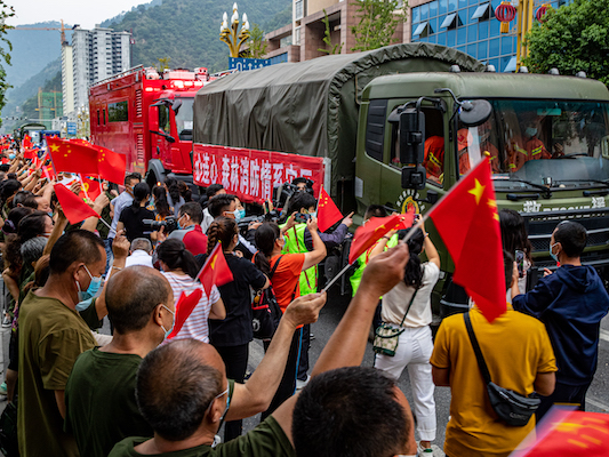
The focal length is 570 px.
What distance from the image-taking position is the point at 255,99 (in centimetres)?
999

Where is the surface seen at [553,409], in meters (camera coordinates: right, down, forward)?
(1.44, 1.05, 3.32)

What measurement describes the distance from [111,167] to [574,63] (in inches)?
669

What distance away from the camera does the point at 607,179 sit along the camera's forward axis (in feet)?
20.2

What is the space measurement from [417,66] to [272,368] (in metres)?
6.58

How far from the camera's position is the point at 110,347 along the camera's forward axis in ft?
7.80

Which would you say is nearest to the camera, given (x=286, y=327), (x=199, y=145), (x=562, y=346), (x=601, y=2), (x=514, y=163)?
(x=286, y=327)

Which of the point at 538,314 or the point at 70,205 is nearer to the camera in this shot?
the point at 538,314

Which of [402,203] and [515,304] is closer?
[515,304]

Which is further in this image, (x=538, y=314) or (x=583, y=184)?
(x=583, y=184)

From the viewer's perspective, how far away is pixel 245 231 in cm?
764

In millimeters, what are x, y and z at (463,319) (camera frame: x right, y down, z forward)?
(791, 452, 2854)

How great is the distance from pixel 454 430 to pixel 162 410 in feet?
5.65

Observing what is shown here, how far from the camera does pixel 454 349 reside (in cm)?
286

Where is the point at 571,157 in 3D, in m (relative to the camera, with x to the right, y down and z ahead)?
(2.82, -0.75, 6.06)

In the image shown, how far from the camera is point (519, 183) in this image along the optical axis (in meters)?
5.67

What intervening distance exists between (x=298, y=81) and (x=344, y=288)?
317 centimetres

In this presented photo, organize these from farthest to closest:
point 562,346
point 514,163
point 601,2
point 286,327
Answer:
1. point 601,2
2. point 514,163
3. point 562,346
4. point 286,327

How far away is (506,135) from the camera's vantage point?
18.9ft

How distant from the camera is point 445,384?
2.94 metres

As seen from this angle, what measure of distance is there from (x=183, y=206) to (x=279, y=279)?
1.85m

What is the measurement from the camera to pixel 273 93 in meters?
9.33

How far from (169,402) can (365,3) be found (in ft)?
81.5
